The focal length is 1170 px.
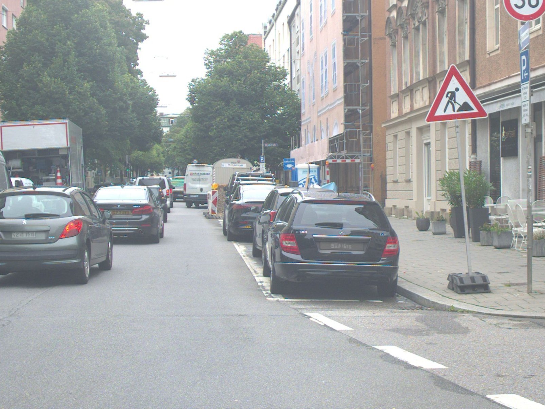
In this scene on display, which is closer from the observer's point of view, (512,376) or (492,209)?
(512,376)

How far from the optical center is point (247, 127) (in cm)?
7520

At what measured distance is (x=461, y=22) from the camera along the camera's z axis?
35462 millimetres

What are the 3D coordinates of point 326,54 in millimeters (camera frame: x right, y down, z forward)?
(2830, -7790, 60869)

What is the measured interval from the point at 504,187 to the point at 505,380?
22716 millimetres

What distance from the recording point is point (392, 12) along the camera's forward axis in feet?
167

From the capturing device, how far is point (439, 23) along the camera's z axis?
38248mm

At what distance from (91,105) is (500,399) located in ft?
171

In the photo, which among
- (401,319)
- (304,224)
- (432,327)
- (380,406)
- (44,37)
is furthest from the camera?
(44,37)

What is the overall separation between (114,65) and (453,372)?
53.3 m

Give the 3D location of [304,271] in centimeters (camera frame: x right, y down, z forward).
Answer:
(43, 89, 1554)

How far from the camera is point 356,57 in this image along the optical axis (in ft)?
167

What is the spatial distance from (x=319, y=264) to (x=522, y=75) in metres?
14.5

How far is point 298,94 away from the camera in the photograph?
77.6m

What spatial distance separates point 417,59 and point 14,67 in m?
25.5

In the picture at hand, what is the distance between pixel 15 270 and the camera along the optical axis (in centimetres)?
1690

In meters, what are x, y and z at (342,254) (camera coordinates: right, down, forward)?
(0.93, 0.66, 15.54)

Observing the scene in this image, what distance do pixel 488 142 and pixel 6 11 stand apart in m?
42.9

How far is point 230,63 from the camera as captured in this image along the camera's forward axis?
7809cm

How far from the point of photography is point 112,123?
60043 mm

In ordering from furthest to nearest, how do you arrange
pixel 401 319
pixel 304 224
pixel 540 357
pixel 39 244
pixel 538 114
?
pixel 538 114 > pixel 39 244 > pixel 304 224 > pixel 401 319 > pixel 540 357

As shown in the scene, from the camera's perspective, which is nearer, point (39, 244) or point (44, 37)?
point (39, 244)

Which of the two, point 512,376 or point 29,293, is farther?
point 29,293
